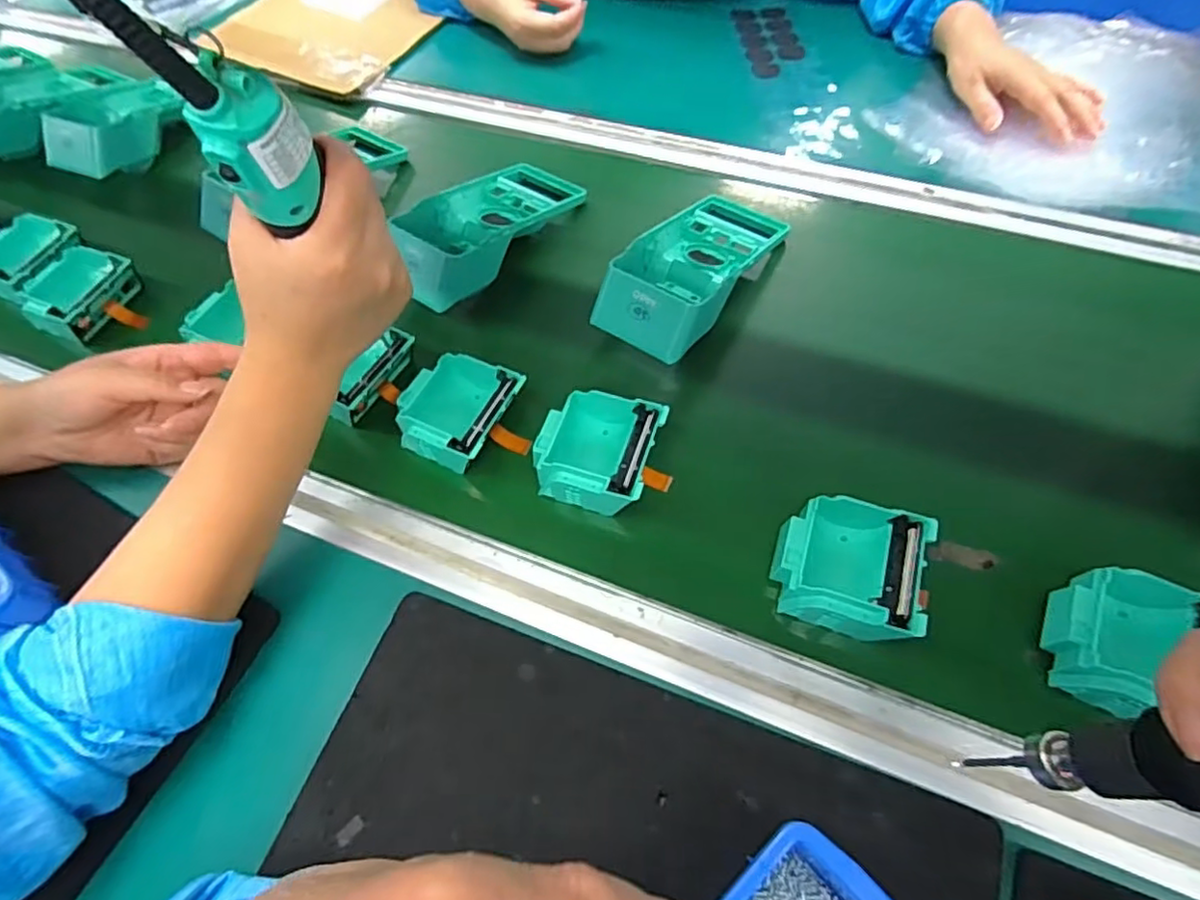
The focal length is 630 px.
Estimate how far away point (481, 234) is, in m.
0.51
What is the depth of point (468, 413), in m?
0.43
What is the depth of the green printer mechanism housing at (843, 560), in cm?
37.7
